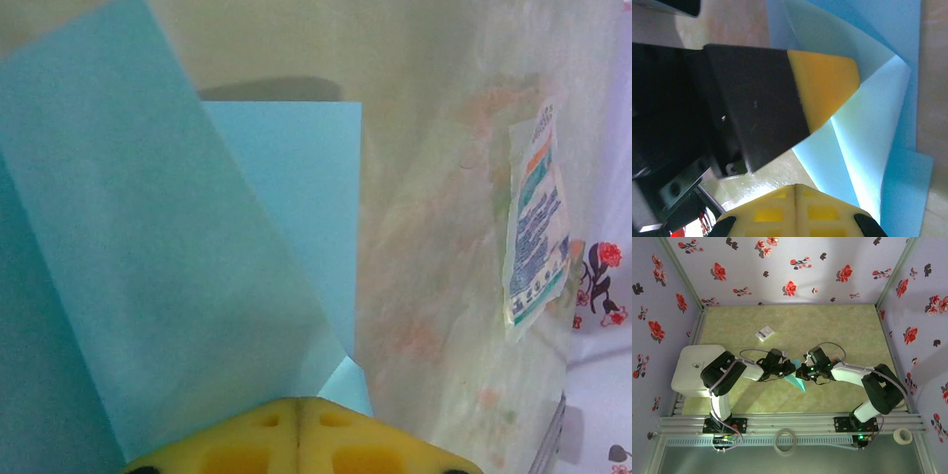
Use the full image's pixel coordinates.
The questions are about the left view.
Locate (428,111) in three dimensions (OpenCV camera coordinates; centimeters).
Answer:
(3.4, -3.8, 14.0)

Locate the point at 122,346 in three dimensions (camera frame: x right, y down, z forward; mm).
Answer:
(-27, 15, 62)

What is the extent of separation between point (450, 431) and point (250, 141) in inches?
7.05

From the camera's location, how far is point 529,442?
410 mm

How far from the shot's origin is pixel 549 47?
257mm

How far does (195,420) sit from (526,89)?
0.223 meters

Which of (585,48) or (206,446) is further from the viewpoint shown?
(585,48)

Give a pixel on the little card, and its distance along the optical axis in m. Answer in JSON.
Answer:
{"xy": [536, 227], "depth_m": 0.252}

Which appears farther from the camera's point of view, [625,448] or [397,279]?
[625,448]

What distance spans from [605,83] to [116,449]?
0.554 meters

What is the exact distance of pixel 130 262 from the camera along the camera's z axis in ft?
0.200

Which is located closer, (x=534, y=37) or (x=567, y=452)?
(x=534, y=37)

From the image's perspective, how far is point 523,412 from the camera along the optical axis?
35.6 cm

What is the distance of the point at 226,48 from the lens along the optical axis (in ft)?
0.241

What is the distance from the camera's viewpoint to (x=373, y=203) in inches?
4.70

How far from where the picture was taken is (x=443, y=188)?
15.8 centimetres

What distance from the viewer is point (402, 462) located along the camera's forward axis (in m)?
0.066

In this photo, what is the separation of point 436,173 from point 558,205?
6.67 inches
